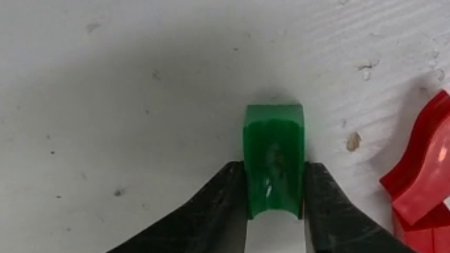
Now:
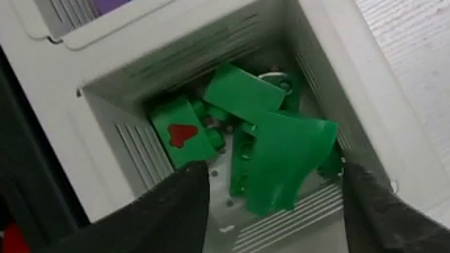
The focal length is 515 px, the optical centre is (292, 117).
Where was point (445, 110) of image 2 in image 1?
out of view
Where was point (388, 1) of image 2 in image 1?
out of view
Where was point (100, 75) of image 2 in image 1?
out of view
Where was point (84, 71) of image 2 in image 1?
out of view
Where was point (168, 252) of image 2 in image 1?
on the gripper
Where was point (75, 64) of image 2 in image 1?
out of view
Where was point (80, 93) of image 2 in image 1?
out of view
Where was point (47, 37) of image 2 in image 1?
out of view
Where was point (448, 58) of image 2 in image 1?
out of view
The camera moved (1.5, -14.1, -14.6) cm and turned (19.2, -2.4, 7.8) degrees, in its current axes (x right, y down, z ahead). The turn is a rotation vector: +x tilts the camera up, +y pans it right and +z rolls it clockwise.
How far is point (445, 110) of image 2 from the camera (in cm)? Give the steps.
Match in image 1: out of view, so can't triangulate
Depth by eye ≈ 29.4 cm
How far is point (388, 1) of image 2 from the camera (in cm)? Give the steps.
Match in image 1: out of view, so can't triangulate
Depth by eye ≈ 29.6 cm
